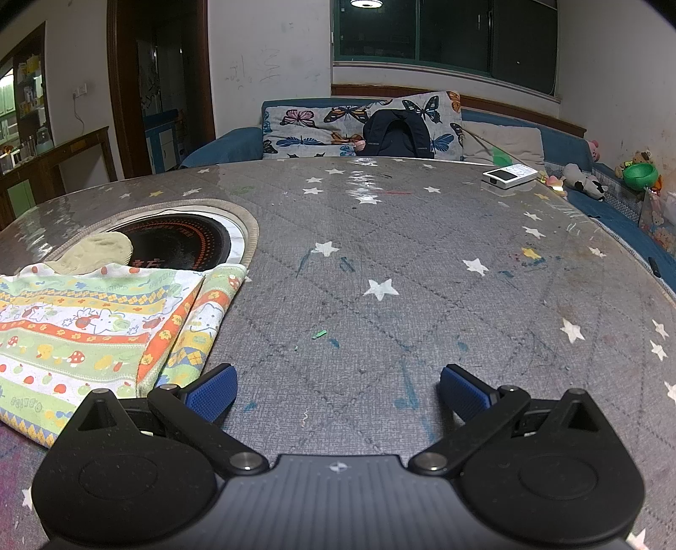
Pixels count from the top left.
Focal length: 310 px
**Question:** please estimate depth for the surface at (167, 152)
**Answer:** 9.0 ft, roughly.

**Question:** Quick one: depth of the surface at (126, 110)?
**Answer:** Close to 5.5 ft.

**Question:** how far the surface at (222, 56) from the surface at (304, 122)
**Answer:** About 2.6 ft apart.

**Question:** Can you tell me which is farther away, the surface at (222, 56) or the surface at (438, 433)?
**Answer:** I'd go with the surface at (222, 56).

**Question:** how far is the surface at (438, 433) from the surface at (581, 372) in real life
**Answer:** Around 0.4 ft, point to point.

